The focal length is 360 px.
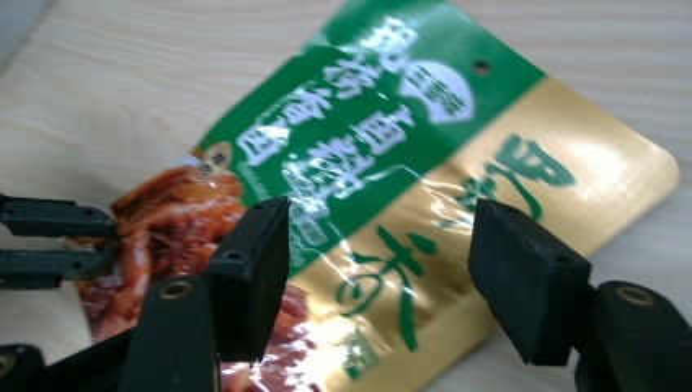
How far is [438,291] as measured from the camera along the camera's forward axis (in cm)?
13.0

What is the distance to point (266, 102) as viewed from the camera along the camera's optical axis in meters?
0.182

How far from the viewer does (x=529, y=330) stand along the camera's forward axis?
0.073 meters

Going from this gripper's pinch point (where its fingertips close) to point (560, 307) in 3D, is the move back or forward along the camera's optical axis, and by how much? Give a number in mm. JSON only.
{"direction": "back", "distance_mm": 44}

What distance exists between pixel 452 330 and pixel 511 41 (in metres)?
0.128

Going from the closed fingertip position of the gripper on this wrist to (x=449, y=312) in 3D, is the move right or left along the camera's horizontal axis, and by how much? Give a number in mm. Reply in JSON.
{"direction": "right", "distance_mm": 29}

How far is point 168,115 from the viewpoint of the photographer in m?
0.213

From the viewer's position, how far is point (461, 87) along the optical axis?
0.153 m

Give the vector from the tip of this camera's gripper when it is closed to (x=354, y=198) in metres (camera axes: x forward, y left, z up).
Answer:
(0.037, 0.005, 0.006)

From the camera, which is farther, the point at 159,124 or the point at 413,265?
the point at 159,124

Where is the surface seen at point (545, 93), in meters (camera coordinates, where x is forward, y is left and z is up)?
(0.141, -0.080, 0.041)

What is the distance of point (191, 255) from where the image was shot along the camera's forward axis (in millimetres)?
159

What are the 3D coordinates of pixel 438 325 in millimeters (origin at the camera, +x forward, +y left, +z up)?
(127, -33, -47)

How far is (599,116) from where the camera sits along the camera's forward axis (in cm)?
13.2

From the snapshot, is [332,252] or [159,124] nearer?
[332,252]

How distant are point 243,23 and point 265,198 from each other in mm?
130

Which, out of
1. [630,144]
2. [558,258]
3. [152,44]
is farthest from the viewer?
[152,44]

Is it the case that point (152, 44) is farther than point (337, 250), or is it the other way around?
point (152, 44)

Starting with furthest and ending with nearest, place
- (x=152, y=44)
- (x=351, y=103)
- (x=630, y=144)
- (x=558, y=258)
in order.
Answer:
(x=152, y=44) > (x=351, y=103) > (x=630, y=144) > (x=558, y=258)

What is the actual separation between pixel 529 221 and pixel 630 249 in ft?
0.213

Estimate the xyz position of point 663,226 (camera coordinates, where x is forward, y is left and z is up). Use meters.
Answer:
(0.119, -0.108, -0.010)

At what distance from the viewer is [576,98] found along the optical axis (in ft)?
0.448

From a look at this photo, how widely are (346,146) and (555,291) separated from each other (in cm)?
10.7

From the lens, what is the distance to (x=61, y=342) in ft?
0.583

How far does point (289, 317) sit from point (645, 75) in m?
0.167

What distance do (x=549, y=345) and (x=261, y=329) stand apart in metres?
0.059

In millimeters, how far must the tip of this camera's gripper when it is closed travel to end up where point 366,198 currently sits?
36
